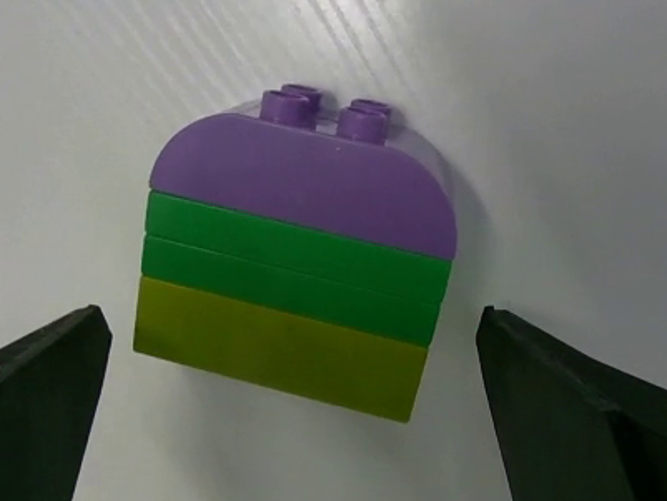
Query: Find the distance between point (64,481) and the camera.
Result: 0.125 metres
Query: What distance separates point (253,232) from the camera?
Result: 0.134 metres
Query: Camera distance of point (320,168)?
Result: 0.129 metres
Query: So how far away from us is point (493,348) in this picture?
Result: 0.142 metres
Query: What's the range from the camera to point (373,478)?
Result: 0.184 metres
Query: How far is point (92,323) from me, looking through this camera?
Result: 0.143 metres
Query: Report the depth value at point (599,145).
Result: 0.146 metres
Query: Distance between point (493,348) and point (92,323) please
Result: 0.088 metres
